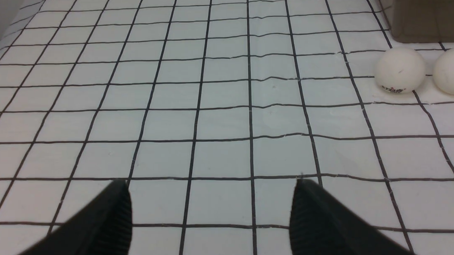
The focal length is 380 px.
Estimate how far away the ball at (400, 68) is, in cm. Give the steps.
Physical size ≈ 3.9 cm
Edge pixels: (400, 47), (400, 93)
Size in pixels = 93 − 47 = 46 px
Depth = focal length × physical size ÷ size in pixels = 380 × 3.9 ÷ 46 = 32.2 cm
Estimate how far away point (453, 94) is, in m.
0.320
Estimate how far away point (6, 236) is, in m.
0.264
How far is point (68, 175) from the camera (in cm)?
29.9
